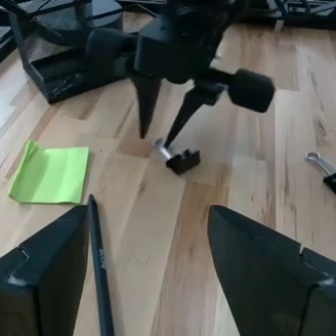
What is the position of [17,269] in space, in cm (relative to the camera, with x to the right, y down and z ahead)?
(-2.9, 2.0, 6.2)

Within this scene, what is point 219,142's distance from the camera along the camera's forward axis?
39.4 centimetres

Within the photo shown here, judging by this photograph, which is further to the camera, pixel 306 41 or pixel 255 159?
pixel 306 41

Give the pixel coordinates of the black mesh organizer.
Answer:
(56, 49)

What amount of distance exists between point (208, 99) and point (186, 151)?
0.191ft

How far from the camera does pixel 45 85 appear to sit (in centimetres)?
42.0

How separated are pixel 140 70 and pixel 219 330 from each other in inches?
8.79

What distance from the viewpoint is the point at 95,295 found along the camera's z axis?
10.28 inches

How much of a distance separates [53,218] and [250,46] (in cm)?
42.5

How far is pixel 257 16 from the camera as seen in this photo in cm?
59.9

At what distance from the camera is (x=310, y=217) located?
0.329 m

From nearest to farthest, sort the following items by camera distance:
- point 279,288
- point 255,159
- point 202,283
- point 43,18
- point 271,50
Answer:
point 279,288 < point 202,283 < point 255,159 < point 43,18 < point 271,50

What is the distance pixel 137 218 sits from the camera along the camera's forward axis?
314 mm

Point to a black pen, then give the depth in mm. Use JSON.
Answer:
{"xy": [99, 276], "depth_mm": 268}

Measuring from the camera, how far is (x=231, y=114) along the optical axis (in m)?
0.432

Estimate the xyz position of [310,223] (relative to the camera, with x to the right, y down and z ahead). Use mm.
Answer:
(130, 51, 325)

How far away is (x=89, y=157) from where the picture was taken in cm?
36.6

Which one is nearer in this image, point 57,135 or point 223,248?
point 223,248

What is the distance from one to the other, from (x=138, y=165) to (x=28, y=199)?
121mm
